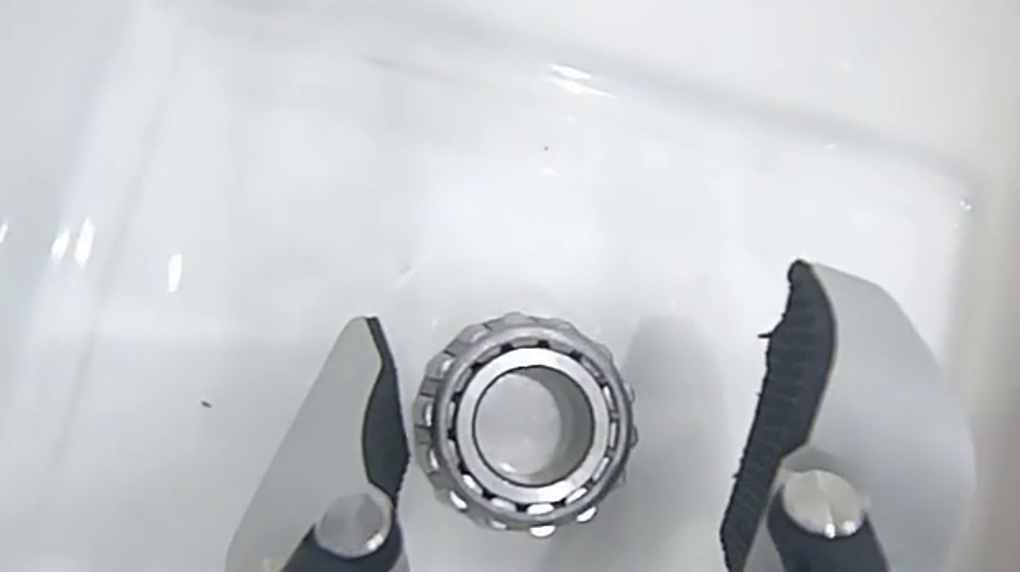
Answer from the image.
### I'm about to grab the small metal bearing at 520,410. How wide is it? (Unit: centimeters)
About 3.8 centimeters.

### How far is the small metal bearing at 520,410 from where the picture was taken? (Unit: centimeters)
Estimated at 13.9 centimeters.

